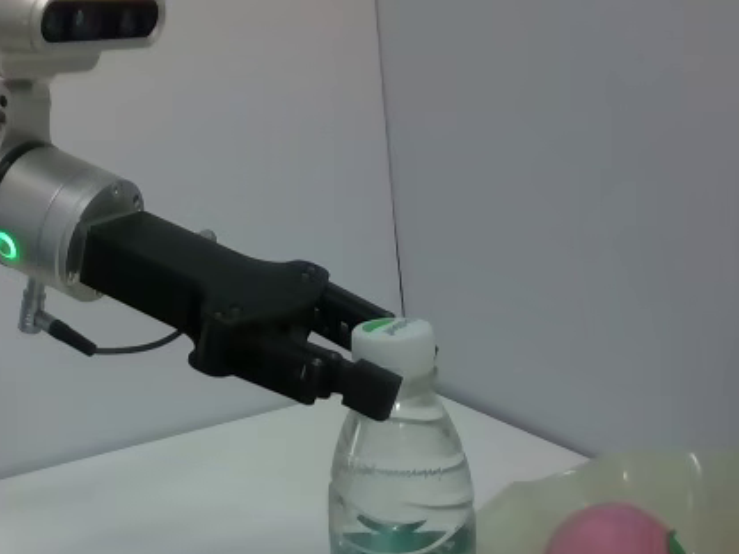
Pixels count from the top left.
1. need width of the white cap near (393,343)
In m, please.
That'd be about 0.020 m.
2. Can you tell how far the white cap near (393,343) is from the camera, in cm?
It's 40.5 cm away.
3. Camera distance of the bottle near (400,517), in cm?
Looks like 42.0 cm.
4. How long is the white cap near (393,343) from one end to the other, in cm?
About 3.2 cm, I think.
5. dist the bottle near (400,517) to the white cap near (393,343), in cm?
Roughly 6.9 cm.
